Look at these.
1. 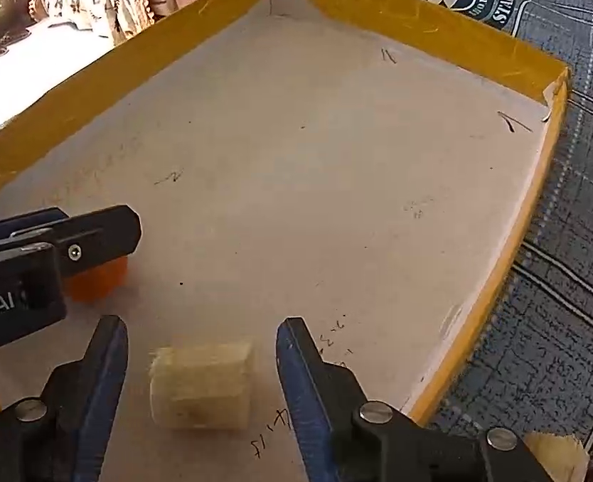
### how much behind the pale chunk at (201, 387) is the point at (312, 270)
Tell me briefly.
About 5.0 cm.

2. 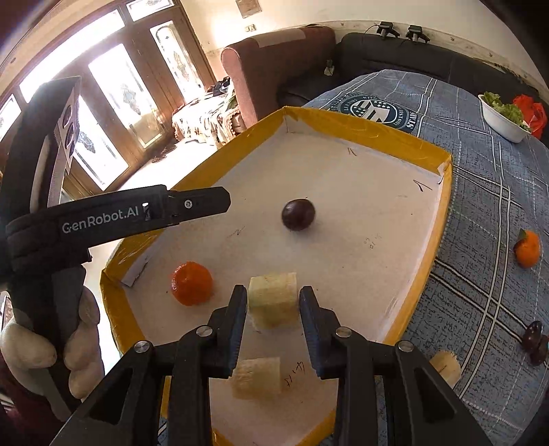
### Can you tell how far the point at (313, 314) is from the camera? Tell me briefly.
8.8 cm.

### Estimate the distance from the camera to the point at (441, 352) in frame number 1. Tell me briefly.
It's roughly 16.1 cm from the lens.

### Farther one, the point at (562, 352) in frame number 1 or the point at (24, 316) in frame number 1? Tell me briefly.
I think the point at (562, 352) in frame number 1.

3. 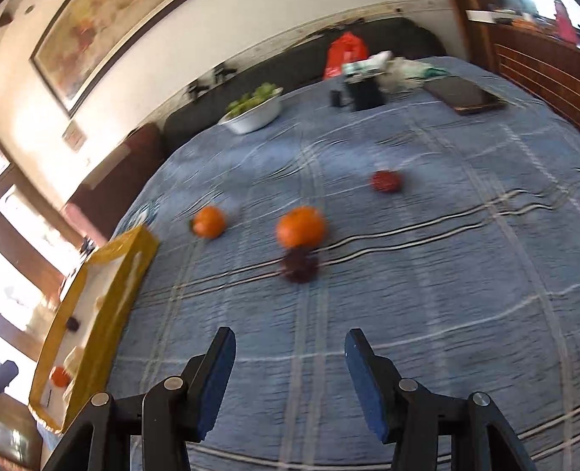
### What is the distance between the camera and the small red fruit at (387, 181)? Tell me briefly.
Maybe 21.3 cm.

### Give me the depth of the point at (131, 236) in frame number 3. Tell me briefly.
Roughly 36.5 cm.

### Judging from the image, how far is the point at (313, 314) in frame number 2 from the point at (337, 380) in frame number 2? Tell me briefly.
The distance is about 6.9 cm.

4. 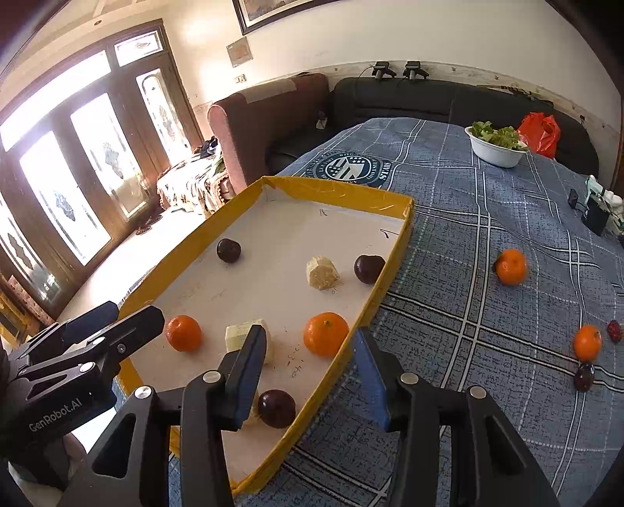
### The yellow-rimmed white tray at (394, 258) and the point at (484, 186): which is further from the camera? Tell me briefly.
It's the point at (484, 186).

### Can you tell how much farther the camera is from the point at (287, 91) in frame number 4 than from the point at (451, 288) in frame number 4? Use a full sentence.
The point at (287, 91) in frame number 4 is farther by 101.9 cm.

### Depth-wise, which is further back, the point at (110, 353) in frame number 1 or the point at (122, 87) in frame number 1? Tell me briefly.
The point at (122, 87) in frame number 1 lies farther out.

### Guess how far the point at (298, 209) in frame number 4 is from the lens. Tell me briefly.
It's 32.9 cm away.

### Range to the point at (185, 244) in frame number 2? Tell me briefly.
Depth: 20.8 cm.

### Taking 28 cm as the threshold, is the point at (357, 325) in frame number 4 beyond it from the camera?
no

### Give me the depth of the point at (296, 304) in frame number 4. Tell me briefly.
The depth is 22.4 cm.

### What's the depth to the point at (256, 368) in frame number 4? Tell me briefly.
9.3 cm.

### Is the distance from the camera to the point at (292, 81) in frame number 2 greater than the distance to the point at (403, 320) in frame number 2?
yes

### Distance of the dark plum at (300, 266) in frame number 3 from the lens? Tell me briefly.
18.5 cm from the camera.

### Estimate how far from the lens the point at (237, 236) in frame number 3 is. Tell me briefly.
27.5 cm, roughly.

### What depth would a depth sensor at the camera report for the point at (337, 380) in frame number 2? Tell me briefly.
Maybe 11.1 cm.

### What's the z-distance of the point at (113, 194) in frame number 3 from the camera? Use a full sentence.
The camera is 130.2 cm from the point at (113, 194) in frame number 3.

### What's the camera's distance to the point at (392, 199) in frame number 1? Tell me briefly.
Looks like 20.5 cm.

